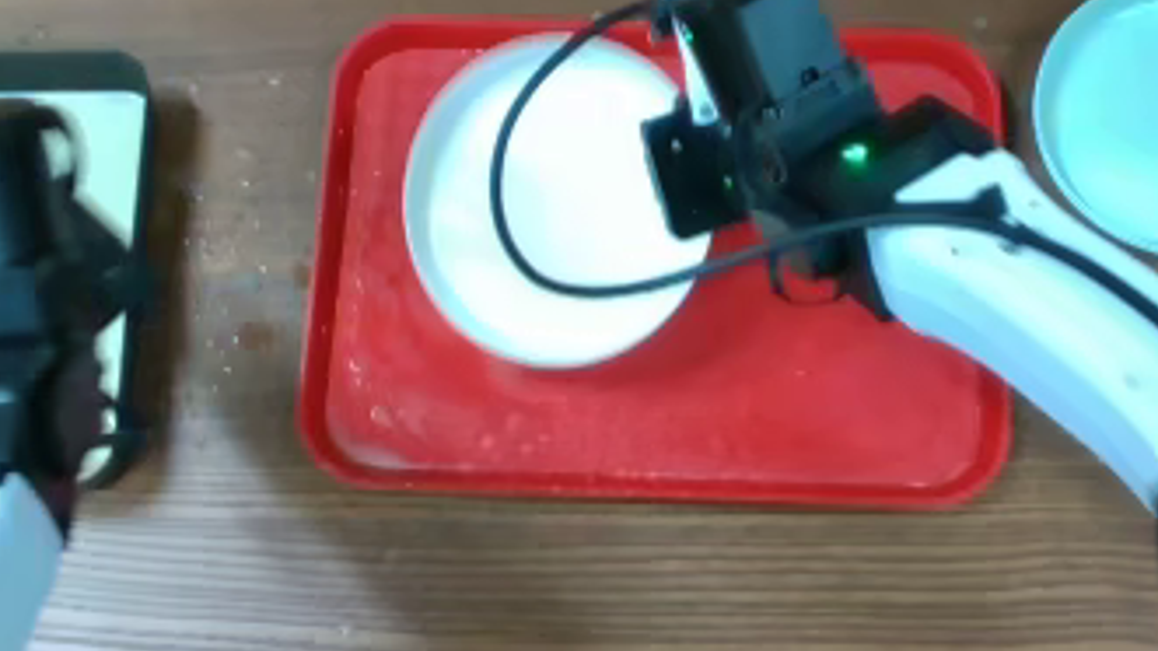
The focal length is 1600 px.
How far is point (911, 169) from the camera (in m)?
0.616
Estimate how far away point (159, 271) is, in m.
0.710
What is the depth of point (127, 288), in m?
0.707
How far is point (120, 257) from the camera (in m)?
0.702
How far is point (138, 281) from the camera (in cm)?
70.8
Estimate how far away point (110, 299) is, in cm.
70.6
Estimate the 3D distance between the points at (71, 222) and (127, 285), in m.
0.112
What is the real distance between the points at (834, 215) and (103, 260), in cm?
32.1
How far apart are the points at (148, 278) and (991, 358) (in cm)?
37.0
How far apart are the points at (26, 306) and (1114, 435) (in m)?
0.380
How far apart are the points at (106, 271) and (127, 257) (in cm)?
1.1
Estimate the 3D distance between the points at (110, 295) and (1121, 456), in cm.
43.8
